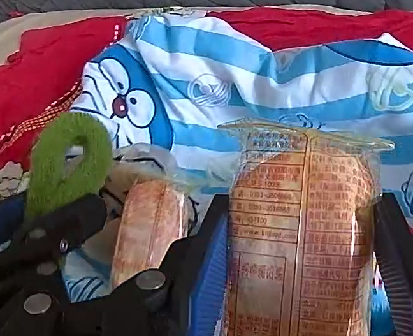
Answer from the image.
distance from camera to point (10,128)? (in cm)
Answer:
38.8 centimetres
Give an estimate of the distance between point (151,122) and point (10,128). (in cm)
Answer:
17.1 centimetres
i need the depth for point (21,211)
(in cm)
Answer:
17.7 centimetres
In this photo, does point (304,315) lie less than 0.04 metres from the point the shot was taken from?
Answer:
no
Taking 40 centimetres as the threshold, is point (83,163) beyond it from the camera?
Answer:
no
